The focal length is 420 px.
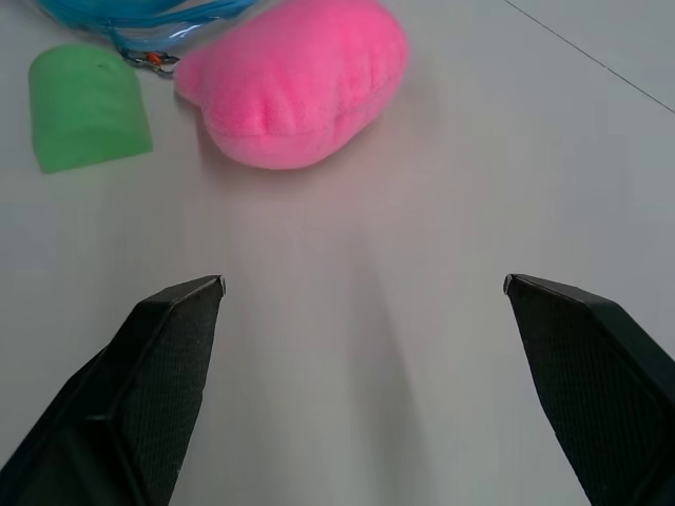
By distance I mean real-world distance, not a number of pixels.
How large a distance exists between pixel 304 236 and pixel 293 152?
3.8cm

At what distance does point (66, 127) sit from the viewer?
178 millimetres

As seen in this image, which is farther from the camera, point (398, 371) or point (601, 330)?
point (398, 371)

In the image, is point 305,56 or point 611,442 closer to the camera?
point 611,442

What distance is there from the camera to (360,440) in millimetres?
147

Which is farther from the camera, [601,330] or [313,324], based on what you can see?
[313,324]

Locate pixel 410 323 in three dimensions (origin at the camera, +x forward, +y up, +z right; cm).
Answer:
(17.0, -2.9, 3.2)

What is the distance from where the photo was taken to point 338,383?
0.514ft

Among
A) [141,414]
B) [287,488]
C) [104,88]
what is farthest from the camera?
[104,88]

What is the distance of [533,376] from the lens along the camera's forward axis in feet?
0.295

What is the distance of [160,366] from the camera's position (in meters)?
0.067

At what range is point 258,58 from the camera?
0.163m

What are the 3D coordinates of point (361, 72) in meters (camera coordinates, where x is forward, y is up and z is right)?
(0.173, 0.075, 0.012)

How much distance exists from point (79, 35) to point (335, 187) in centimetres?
18.0

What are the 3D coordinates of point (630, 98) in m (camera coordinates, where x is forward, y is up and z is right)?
(0.269, 0.101, 0.196)

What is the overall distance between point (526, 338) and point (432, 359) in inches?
2.90

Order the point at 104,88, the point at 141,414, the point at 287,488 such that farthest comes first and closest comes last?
the point at 104,88
the point at 287,488
the point at 141,414

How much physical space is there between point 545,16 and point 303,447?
33.2 cm

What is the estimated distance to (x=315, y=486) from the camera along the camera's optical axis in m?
0.138

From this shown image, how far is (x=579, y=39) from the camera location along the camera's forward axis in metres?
0.292

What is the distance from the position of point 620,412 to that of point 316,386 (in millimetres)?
108

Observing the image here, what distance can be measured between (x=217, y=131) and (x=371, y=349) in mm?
108

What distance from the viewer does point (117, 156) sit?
201 millimetres
